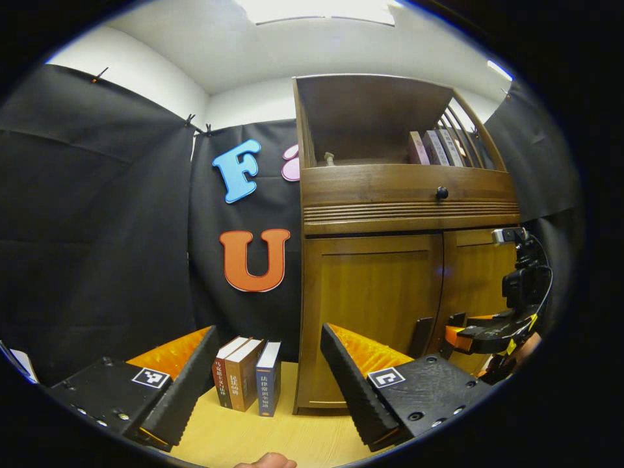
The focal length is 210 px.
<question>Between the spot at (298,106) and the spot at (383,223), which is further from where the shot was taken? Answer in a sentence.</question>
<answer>It would be the spot at (298,106).</answer>
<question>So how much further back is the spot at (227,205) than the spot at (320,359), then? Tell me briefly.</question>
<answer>Something like 489 mm.</answer>
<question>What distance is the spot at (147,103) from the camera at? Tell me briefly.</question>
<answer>473 mm.</answer>
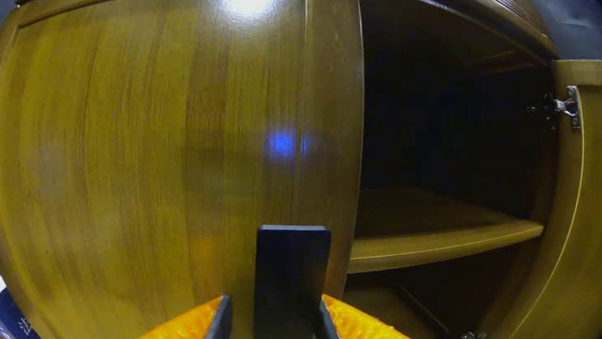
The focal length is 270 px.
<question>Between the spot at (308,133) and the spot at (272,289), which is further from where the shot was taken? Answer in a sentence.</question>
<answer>It would be the spot at (308,133).</answer>
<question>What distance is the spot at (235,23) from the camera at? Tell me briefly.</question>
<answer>118 mm.</answer>
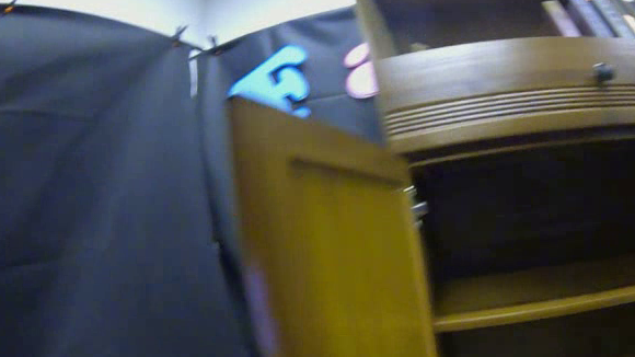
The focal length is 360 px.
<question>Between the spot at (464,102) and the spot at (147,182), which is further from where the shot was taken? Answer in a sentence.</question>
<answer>It would be the spot at (147,182).</answer>
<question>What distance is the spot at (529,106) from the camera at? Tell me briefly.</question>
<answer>336 mm.</answer>
